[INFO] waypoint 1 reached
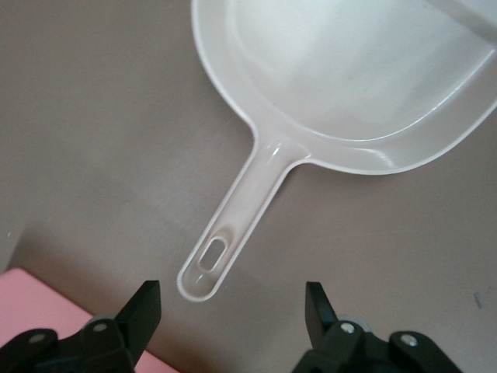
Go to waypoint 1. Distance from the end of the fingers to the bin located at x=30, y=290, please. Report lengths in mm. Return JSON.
{"result_mm": 310}
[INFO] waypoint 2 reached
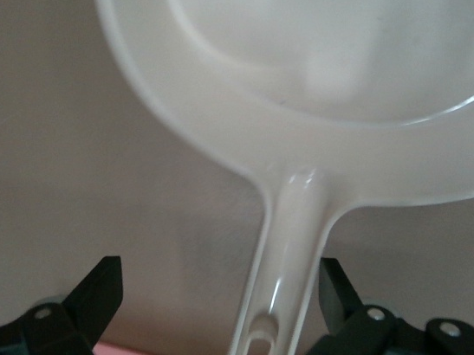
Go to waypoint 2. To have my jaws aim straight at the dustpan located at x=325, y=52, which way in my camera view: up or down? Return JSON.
{"result": "up"}
